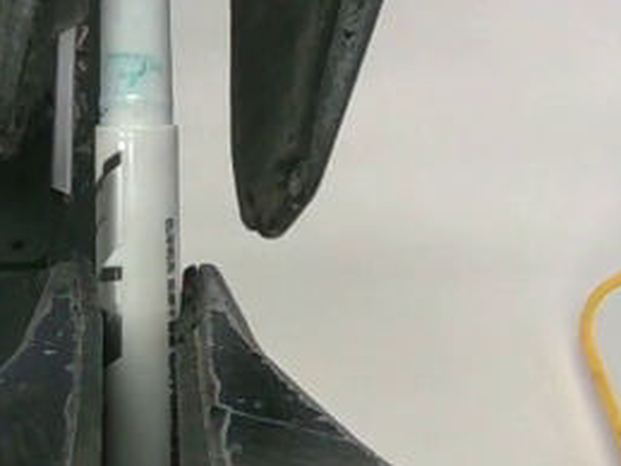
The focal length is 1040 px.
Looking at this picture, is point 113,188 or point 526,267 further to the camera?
point 526,267

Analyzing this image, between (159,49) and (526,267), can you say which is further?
(526,267)

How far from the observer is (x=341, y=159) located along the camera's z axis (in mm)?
589

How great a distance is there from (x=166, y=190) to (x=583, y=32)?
1.945 feet

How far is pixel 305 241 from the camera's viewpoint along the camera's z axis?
0.557 m

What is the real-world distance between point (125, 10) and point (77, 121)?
0.466 metres

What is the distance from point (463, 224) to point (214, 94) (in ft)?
0.520

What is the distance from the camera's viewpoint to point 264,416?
0.298 ft

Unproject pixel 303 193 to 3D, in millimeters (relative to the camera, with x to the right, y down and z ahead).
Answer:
(-1, -5, 127)

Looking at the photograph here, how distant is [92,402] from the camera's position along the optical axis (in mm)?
93

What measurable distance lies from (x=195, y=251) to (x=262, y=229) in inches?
16.45

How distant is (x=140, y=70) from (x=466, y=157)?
49.7cm

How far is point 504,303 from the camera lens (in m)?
0.555

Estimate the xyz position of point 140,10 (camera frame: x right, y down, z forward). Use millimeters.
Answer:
(-20, -26, 119)

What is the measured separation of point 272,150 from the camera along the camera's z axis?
0.416 feet

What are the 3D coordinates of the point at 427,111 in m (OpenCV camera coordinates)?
(0.066, -0.071, 0.619)

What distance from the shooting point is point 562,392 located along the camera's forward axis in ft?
1.749

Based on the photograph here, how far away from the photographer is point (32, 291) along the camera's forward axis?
513 millimetres

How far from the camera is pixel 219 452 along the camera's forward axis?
82 millimetres

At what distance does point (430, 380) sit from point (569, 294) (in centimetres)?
9.4
